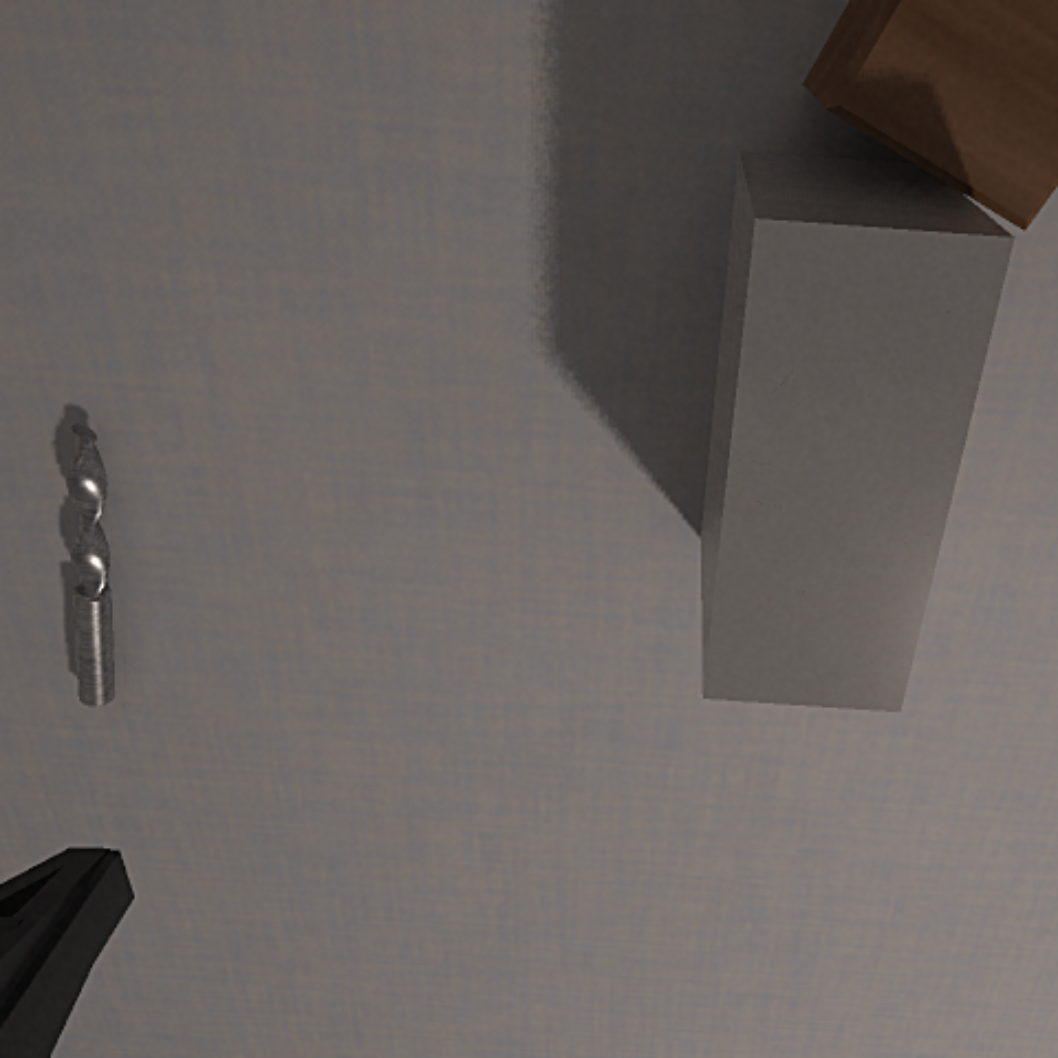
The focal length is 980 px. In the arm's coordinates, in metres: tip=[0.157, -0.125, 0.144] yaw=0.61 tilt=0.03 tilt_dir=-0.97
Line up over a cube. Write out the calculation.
Cube: at (988, 84)
Where the gripper would land: (677, 410)
Gap right in the picture ≈ 0.040 m
Gap up in the picture ≈ 0.064 m
Picture right, in the arm's axes = (cos(yaw), sin(yaw)) = (cos(0.61), sin(0.61)) = (0.820, 0.573)
Picture up, in the arm's axes = (-sin(yaw), cos(yaw)) = (-0.573, 0.820)
Move = gap right × picture right + gap up × picture up = 0.040 × (0.820, 0.573) + 0.064 × (-0.573, 0.820) = (-0.004, 0.075) m
Goal = tip + move = (0.157, -0.125) + (-0.004, 0.075) = (0.153, -0.050) m
Length of the move = √((-0.004)² + 0.075²) = 0.075 m
Lined up to begin with (within 0.02 m)? 0.075 ≥ 0.02, so no
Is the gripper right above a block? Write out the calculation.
Block: at (838, 424)
Where the gripper would land: (677, 410)
Gap right in the picture ≈ 0.023 m
Gap up in the picture ≈ 0.022 m
Picture right, in the arm's axes = (cos(yaw), sin(yaw)) = (cos(0.61), sin(0.61)) = (0.820, 0.573)
Picture up, in the arm's axes = (-sin(yaw), cos(yaw)) = (-0.573, 0.820)
Move = gap right × picture right + gap up × picture up = 0.023 × (0.820, 0.573) + 0.022 × (-0.573, 0.820) = (0.006, 0.031) m
Goal = tip + move = (0.157, -0.125) + (0.006, 0.031) = (0.163, -0.094) m
Length of the move = √(0.006² + 0.031²) = 0.032 m
Lined up (within 0.02 m)? 0.032 ≥ 0.02, so no
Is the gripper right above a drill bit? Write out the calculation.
Drill bit: at (91, 574)
Where the gripper would land: (677, 410)
Gap right in the picture ≈ -0.125 m
Gap up in the picture ≈ -0.041 m
Picture right, in the arm's axes = (cos(yaw), sin(yaw)) = (cos(0.61), sin(0.61)) = (0.820, 0.573)
Picture up, in the arm's axes = (-sin(yaw), cos(yaw)) = (-0.573, 0.820)
Move = gap right × picture right + gap up × picture up = -0.125 × (0.820, 0.573) + (-0.041) × (-0.573, 0.820) = (-0.079, -0.105) m
Goal = tip + move = (0.157, -0.125) + (-0.079, -0.105) = (0.078, -0.230) m
Length of the move = √((-0.079)² + (-0.105)²) = 0.131 m
Lined up (within 0.02 m)? 0.131 ≥ 0.02, so no
